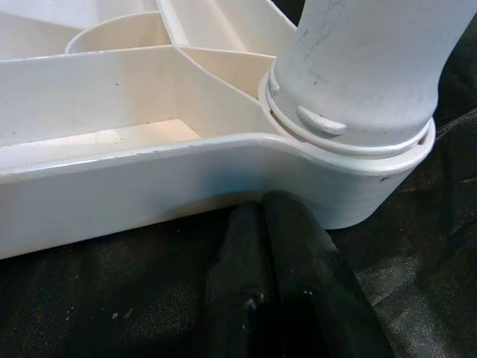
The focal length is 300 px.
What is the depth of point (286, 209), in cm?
7.4
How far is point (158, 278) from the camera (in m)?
0.09
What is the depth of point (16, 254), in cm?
8.7
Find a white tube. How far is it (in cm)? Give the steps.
Pixel: (352, 87)
Endpoints: (296, 32), (436, 89)
Apparent size = √((436 - 296)² + (89 - 32)²) = 151 px
True size ≈ 3.7 cm
Distance = focal length · true size / apparent size = 300 · 3.7 / 151 = 7.4 cm
